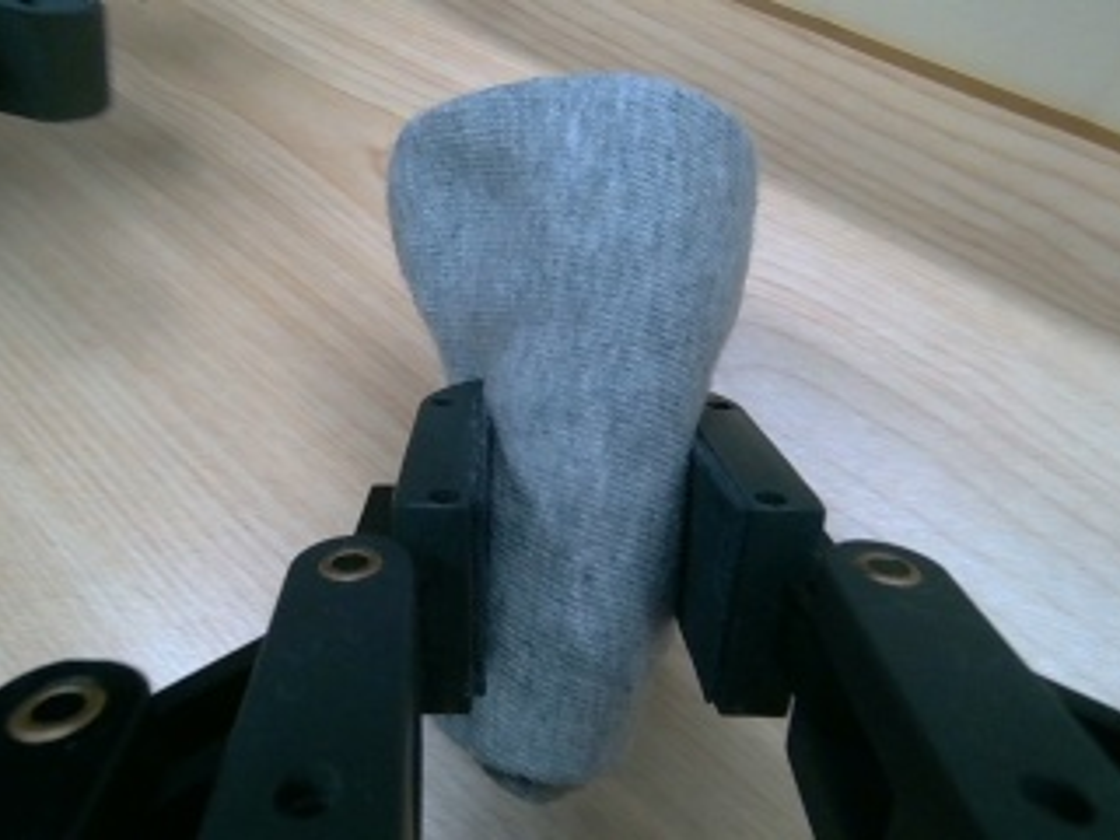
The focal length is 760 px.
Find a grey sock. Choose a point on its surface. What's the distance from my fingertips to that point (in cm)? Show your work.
Where the fingertips would meet: at (569, 464), depth ≈ 11.2 cm
Grey sock: at (568, 183), depth ≈ 7.8 cm
Ahead = object depth − fingertip depth = 7.8 − 11.2 = -3.4 cm
Right of the fingertips ≈ -0.3 cm
Down from the fingertips ≈ -3.1 cm
Total distance = √(ahead² + right² + down²) = √((-3.4)² + (-0.3)² + (-3.1)²) = 4.6 cm
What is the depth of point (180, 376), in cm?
15.7
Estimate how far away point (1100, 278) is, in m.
0.14
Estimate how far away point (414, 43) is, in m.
0.19
